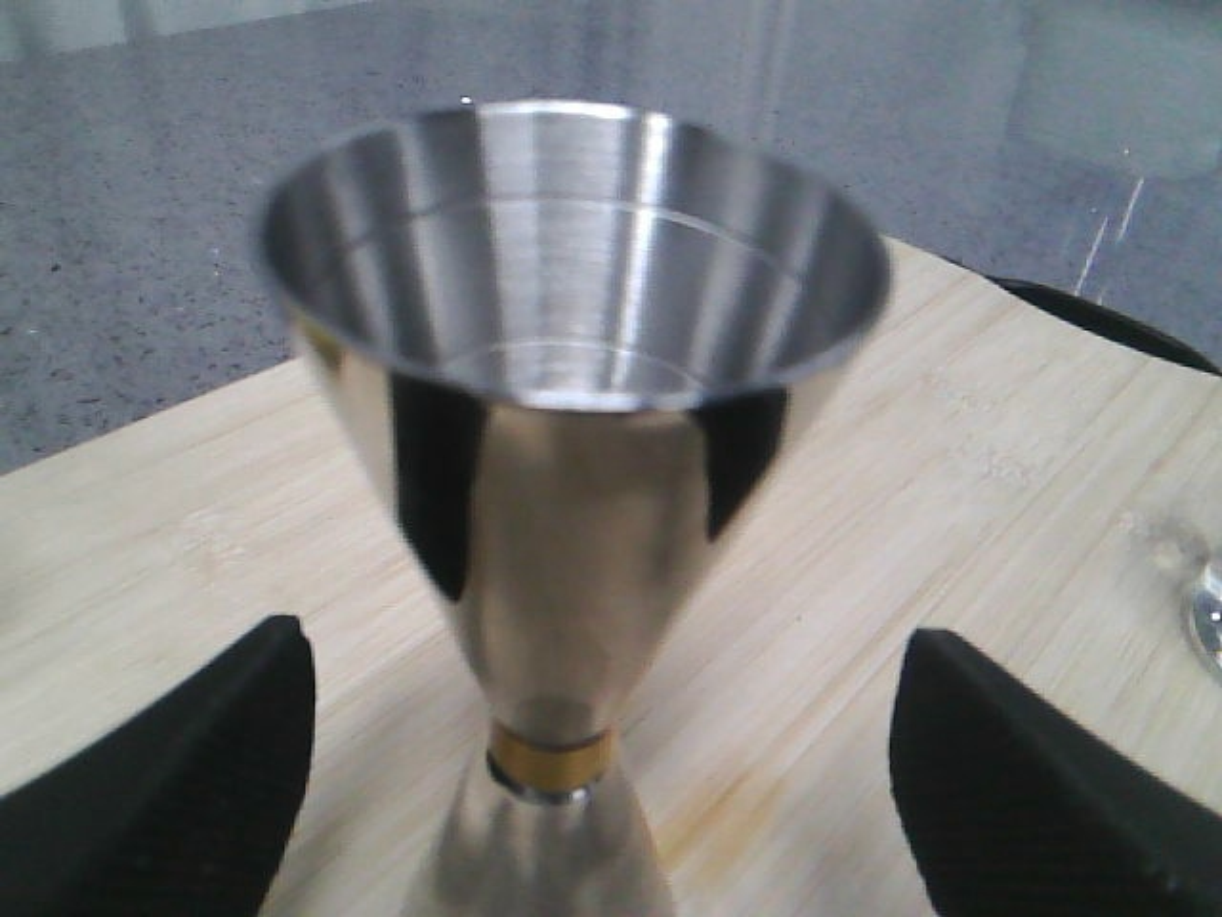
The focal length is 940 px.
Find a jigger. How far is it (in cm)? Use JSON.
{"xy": [575, 316], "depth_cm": 9.2}
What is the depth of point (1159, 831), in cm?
7.4
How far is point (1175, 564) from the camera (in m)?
0.215
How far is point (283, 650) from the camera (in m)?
0.101
